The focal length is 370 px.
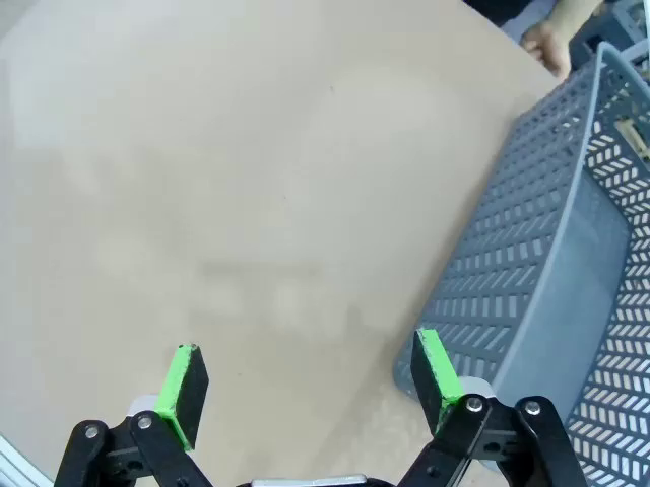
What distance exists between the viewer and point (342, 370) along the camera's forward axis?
249 millimetres

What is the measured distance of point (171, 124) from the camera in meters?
0.245

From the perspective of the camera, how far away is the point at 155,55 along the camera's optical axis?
24.8cm

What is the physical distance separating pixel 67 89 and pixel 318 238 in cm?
24.4

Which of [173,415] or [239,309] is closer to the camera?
[173,415]

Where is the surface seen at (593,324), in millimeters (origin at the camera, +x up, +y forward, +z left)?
(-72, 297, -271)

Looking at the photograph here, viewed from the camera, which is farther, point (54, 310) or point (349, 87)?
point (349, 87)

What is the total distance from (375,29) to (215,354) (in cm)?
29.7

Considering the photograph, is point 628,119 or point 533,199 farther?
point 628,119

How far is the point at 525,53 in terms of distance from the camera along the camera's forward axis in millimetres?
323

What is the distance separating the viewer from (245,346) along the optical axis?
23.8cm

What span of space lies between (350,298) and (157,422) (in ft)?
0.602

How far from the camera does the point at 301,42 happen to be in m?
0.271

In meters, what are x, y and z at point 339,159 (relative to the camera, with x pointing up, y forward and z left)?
(0.068, 0.265, -0.011)

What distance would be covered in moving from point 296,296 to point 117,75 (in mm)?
227

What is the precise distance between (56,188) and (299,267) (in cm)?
19.5

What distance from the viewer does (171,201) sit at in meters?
0.239

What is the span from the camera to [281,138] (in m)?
0.259

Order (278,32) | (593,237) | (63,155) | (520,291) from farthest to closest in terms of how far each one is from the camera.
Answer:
(593,237), (278,32), (63,155), (520,291)

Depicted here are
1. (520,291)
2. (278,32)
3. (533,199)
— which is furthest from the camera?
(278,32)

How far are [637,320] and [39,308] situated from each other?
52.0 centimetres

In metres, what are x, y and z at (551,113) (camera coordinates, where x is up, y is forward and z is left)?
(0.106, 0.228, -0.172)

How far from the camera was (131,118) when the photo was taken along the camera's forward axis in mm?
240
